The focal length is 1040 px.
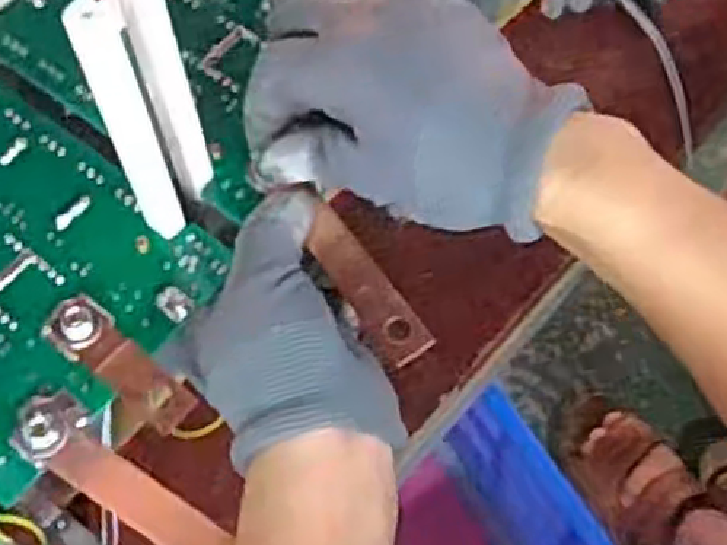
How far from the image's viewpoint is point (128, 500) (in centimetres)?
38.9

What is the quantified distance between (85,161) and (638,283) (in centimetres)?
23.8

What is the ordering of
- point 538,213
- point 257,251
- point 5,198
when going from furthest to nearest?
1. point 5,198
2. point 257,251
3. point 538,213

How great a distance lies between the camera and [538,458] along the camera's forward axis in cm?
82.5

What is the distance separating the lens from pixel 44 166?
0.447 meters

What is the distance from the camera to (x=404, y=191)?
0.374 m

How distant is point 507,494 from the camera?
888 mm

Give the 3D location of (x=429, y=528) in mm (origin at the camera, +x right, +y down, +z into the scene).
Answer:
(62, 241, 977)

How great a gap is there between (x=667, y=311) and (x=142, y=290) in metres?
0.203

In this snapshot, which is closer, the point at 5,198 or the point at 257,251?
the point at 257,251

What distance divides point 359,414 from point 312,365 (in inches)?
1.00

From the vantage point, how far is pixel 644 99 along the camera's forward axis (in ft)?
2.056

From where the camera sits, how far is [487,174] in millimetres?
360

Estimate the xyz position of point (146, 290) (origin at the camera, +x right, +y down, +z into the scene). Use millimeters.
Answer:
(-87, 8, 418)

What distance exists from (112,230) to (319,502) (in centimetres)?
14.8

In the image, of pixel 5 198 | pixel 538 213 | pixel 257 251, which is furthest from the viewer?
pixel 5 198

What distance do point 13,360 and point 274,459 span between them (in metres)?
0.119

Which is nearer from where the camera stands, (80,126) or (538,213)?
(538,213)

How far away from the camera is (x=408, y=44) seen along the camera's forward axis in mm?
367

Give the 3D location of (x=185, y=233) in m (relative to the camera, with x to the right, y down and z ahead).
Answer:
(-0.073, -0.016, 0.430)

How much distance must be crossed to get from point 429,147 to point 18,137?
197 mm

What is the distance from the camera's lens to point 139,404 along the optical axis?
1.271 feet
